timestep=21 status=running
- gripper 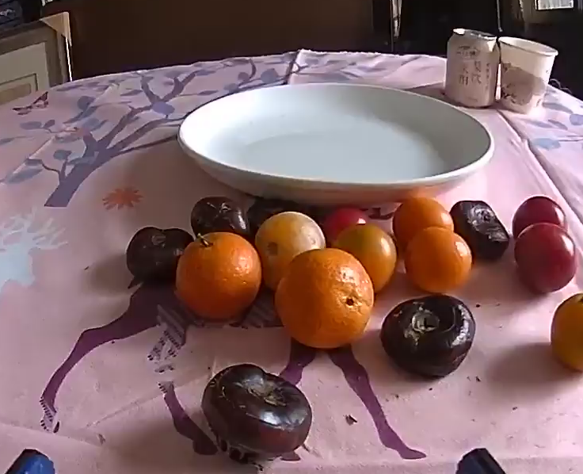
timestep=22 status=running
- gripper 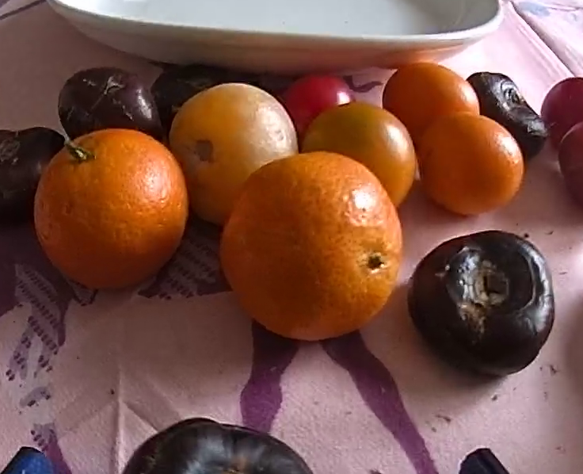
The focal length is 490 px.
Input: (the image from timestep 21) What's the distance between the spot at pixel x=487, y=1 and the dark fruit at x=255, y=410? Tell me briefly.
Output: approx 2858 millimetres
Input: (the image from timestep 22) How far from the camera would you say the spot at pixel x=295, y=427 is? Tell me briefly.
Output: About 113 millimetres from the camera.
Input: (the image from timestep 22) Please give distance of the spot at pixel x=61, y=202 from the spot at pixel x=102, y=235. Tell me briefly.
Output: Approximately 15 millimetres.
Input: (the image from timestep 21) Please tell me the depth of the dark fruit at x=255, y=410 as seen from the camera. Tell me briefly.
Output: Approximately 164 millimetres.
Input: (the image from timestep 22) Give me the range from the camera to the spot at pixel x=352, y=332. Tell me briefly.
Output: It's 133 millimetres away.
